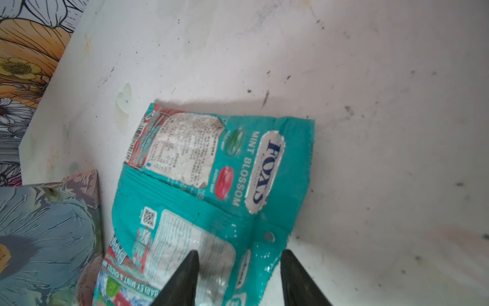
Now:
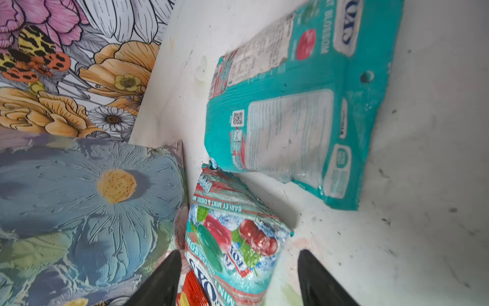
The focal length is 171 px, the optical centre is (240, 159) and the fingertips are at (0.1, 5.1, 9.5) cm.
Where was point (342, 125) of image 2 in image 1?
[240, 276]
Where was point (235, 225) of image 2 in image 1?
out of view
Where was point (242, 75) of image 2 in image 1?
[162, 166]
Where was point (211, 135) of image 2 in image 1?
[117, 215]
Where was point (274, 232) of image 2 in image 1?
out of view
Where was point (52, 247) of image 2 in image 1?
out of view
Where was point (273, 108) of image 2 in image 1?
[183, 230]
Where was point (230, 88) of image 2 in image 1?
[147, 172]
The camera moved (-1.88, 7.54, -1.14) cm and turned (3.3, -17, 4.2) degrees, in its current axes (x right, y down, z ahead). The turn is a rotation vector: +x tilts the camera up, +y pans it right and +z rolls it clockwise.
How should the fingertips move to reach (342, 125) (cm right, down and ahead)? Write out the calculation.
In image 1: (240, 276)
Lens distortion: small
With the camera's turn undone = (240, 276) rotated by (-3.3, 17, -4.2) degrees = (304, 296)
Parallax in y = 296 - 125 = 171 px
Pixels from centre = 296 - 159 = 137 px
Depth = (focal length × move down - pixels from centre × move ahead) / parallax = (171 × 7.54 - 137 × (-1.14)) / 171 = (1289.34 - (-156.18)) / 171 = 1445.52 / 171 = 8.5 cm
Right of the camera = (x - centre x) × depth / focal length = (342 - 240) × 8.5 / 171 = 5.1 cm
Down from the camera = (y - centre y) × depth / focal length = (125 - 159) × 8.5 / 171 = -1.7 cm
From the fingertips = (right, down, depth) - fingertips = (5.1, -1.7, 8.5) - (0.1, 5.1, 9.5) = (5.0, -6.8, -1.0) cm
Between the fingers? no
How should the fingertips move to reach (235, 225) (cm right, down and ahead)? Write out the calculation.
In image 1: out of view, so can't triangulate
Depth by eye ≈ 15.6 cm
Right of the camera ≈ -0.4 cm
Down from the camera ≈ 5.5 cm
From the fingertips = (right, down, depth) - fingertips = (-0.4, 5.5, 15.6) - (0.1, 5.1, 9.5) = (-0.5, 0.4, 6.1) cm
Between the fingers? no
